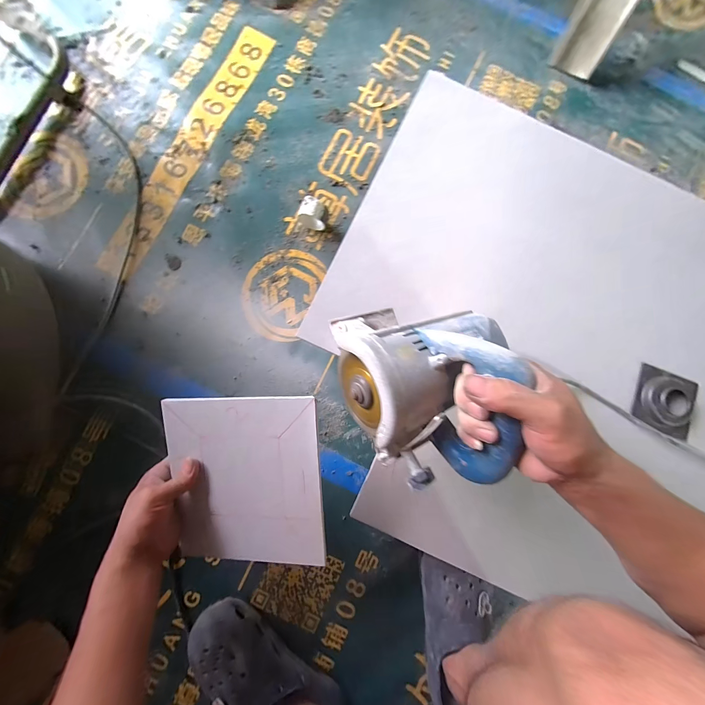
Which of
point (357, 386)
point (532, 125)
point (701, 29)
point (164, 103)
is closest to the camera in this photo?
point (357, 386)

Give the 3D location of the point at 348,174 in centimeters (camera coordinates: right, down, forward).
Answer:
(-0.8, -33.7, 56.1)

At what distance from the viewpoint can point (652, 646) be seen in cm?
15.5

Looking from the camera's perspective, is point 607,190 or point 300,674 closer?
point 300,674

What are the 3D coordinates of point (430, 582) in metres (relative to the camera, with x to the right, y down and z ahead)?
(0.118, 0.349, 0.450)

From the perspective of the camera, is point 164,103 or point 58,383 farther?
point 164,103

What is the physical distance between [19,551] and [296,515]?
0.473 meters

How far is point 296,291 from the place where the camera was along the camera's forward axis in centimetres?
53.2

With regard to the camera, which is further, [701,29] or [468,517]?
[701,29]

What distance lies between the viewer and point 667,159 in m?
0.602

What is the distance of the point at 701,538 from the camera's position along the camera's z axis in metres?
0.225

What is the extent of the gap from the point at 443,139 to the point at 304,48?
361 mm

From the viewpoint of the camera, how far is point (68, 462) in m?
0.471

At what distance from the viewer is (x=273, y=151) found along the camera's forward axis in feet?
1.837

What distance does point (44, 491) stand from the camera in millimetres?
470

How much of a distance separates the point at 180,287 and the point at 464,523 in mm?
609

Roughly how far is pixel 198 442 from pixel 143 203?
0.460 meters

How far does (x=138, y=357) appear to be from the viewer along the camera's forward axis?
49.2 centimetres

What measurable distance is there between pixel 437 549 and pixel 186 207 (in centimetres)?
70.6

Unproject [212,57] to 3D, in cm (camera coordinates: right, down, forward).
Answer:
(-27.4, -57.7, 57.9)

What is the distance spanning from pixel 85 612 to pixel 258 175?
2.123 ft

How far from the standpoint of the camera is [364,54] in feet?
1.946

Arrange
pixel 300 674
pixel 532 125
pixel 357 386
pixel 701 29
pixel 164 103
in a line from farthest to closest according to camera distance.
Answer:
pixel 701 29 → pixel 164 103 → pixel 532 125 → pixel 300 674 → pixel 357 386
